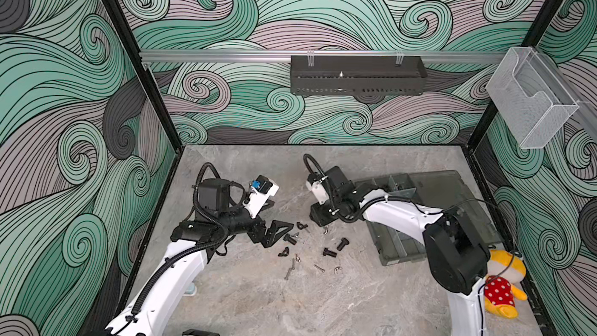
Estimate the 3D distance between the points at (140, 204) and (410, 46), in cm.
100.2
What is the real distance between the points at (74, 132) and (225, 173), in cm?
49.5
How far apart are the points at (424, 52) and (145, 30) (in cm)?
85.4
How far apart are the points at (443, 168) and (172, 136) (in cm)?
104.9
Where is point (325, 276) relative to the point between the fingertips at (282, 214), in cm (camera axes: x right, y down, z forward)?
11.3, 19.5, 11.1
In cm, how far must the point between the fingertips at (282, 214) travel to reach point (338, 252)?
25.8
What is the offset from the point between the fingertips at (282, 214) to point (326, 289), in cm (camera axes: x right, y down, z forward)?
11.6, 22.3, 8.5
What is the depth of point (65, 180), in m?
0.714
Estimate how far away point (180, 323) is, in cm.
81.5
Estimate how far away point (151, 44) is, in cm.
95.5
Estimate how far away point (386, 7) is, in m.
0.876
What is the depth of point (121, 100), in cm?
91.7
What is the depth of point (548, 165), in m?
0.887
